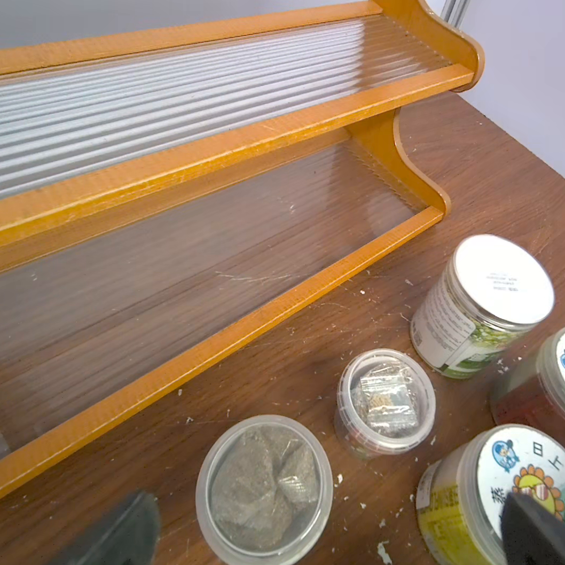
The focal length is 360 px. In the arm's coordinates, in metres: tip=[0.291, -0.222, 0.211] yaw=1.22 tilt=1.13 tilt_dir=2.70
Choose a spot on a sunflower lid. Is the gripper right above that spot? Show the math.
Sunflower lid: pixel (524, 462)
Going straight down, the gripper lands at: (280, 545)
Gap right in the picture ~ 0.146 m
Gap up in the picture ~ 0.040 m
Picture right, in the arm's axes = (cos(yaw), sin(yaw)) = (cos(1.22), sin(1.22)) = (0.344, 0.939)
Picture up, in the arm's axes = (-sin(yaw), cos(yaw)) = (-0.939, 0.344)
Move = gap right * picture right + gap up * picture up = 0.146 * (0.344, 0.939) + 0.040 * (-0.939, 0.344) = (0.013, 0.151) m
Goal = tip + move = (0.291, -0.222) + (0.013, 0.151) = (0.304, -0.071) m
Length of the move = sqrt(0.013**2 + 0.151**2) = 0.152 m
Lined up (within 0.02 m)? 0.152 >= 0.02, so no
